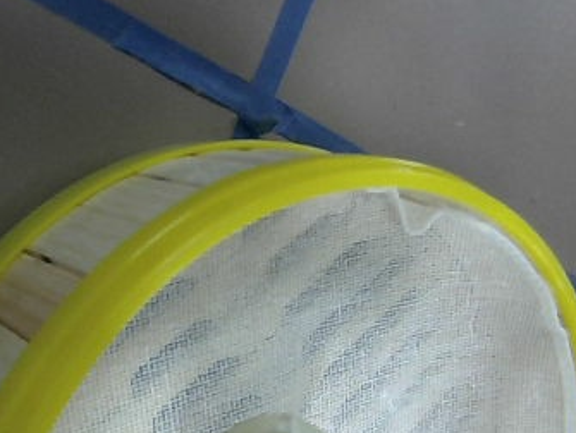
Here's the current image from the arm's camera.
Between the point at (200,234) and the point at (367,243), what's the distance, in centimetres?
7.7cm

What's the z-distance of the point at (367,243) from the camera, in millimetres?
232mm

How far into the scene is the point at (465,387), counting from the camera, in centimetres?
26.9cm

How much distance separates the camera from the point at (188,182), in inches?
7.5in

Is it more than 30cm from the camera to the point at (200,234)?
nope

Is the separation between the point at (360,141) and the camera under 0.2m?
nope

